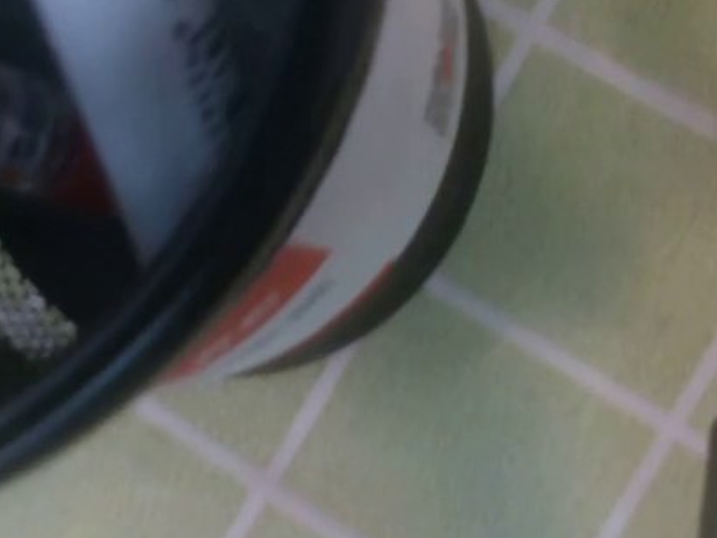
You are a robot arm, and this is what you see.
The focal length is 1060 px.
Estimate how far from the lens the surface at (167,324) is. Give it in centimetres. No need to be exact.
8
Estimate the distance between the camera and the surface at (705,36). Give it in centimetres. No need to be exact.
15
Which has the larger distance to the camera, the surface at (506,359) or the surface at (315,39)?
surface at (506,359)
The surface at (123,533) is how far from the camera in centimetres? No need to be exact.
17
Let me know whether the surface at (526,329) is farther from the camera than 10 centimetres.
Yep.
How far do you reckon the surface at (705,36) is from the surface at (491,401) in centimetres? No need to be exact.
6
what is distance between the surface at (315,39) and the surface at (123,533)
Give it in centimetres. No need to be exact.
11
